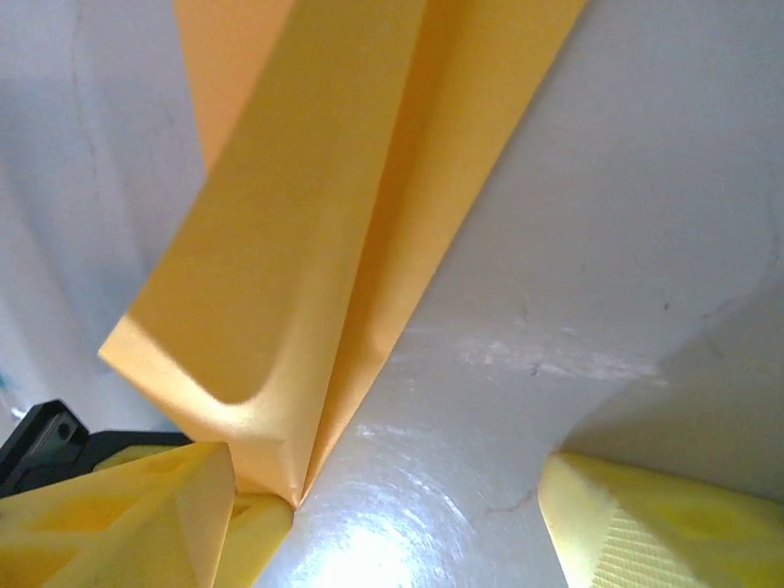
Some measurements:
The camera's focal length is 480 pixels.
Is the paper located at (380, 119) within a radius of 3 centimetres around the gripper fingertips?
No.

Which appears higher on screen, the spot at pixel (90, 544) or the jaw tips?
The jaw tips.

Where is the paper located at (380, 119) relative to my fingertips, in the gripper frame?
0.3 centimetres to the left, then 6.3 centimetres up, then 1.0 centimetres forward.

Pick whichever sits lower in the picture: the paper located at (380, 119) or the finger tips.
The finger tips.

